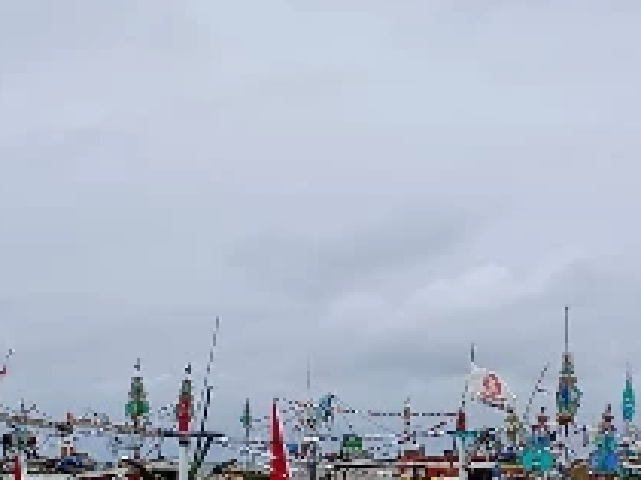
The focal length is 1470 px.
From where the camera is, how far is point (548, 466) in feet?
224

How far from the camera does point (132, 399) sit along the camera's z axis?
6539cm

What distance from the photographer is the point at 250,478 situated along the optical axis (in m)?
74.7

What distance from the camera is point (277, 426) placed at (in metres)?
27.7

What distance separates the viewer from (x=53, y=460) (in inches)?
2592

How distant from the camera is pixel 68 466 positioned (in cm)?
5998

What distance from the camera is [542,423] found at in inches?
2432

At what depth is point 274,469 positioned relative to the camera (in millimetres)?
28479

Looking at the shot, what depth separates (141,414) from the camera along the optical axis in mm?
65450

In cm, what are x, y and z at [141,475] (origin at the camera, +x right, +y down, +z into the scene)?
(-598, 787, 4851)
